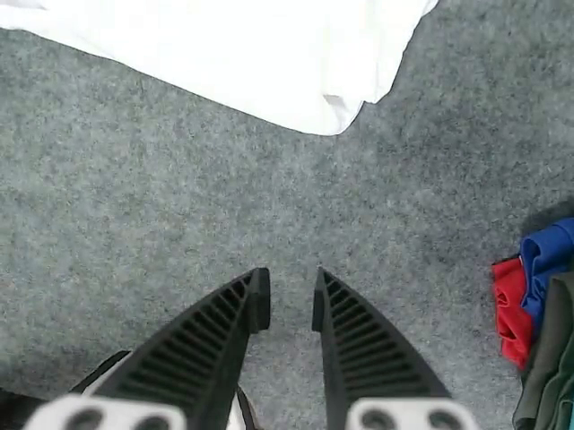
Query: How far away does the point at (x=373, y=34) sit from the point where this was shot? Use centimetres.
Result: 20.2 centimetres.
Query: Where along the depth axis is the point at (x=546, y=213), counting from the camera? Use centimetres.
Result: It's 23.5 centimetres away.
Query: How far does the camera sit from the point at (x=127, y=411)? Use centimetres.
Result: It's roughly 7.2 centimetres from the lens.
Query: Give the depth of the point at (x=208, y=374) relative to the camera. Use centimetres.
Result: It's roughly 8.9 centimetres from the lens.
Query: What is the depth value of the point at (x=122, y=180)? Use centimetres.
Result: Roughly 22.4 centimetres from the viewpoint.
